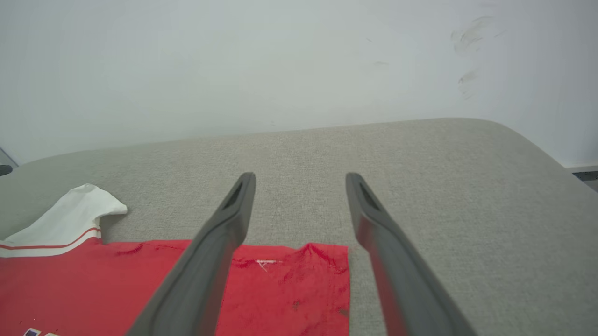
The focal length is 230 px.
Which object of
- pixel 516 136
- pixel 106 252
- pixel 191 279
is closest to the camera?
pixel 191 279

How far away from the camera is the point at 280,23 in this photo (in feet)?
1.581

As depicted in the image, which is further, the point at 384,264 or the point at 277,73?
the point at 277,73

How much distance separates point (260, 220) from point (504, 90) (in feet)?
2.108

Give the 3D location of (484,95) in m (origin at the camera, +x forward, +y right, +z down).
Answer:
(0.537, 0.449, -0.170)

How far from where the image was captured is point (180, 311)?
0.175 ft

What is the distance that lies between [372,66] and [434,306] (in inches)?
21.75

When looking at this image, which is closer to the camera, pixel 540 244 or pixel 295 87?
pixel 540 244

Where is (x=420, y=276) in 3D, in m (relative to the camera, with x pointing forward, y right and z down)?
(0.060, 0.033, 0.030)

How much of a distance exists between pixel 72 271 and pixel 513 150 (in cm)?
58.6

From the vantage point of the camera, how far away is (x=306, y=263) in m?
0.210

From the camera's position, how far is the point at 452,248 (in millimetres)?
212

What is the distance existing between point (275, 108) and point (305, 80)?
0.105 m

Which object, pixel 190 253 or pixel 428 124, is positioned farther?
pixel 428 124

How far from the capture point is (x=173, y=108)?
2.012 ft

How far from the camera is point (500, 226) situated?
224 mm

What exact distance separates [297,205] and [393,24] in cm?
44.1

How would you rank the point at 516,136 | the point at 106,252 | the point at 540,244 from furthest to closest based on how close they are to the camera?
the point at 516,136 → the point at 106,252 → the point at 540,244

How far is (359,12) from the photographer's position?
18.16 inches

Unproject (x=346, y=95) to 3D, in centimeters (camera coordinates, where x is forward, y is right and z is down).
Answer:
(56.4, 12.1, -17.5)

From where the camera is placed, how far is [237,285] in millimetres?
206

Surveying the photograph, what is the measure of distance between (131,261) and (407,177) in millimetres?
334

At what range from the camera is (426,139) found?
0.363 m
